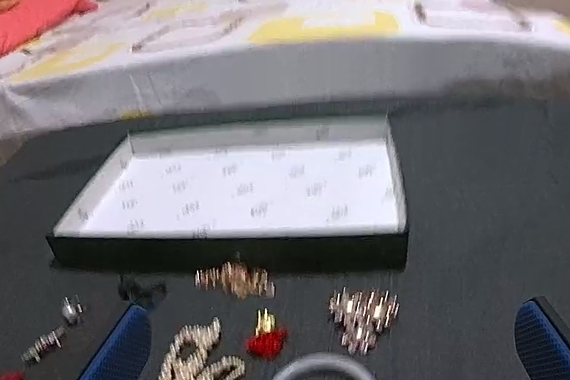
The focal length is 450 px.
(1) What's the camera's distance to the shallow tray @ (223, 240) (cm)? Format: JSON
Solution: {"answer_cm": 33.9}
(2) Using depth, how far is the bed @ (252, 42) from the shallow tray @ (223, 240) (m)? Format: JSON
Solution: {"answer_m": 0.453}
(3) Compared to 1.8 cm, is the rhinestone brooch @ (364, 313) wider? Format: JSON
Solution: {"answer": true}
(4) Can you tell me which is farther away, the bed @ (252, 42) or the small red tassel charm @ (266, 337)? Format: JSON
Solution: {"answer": "bed"}
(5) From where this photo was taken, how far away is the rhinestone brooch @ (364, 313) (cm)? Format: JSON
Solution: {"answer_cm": 29.3}
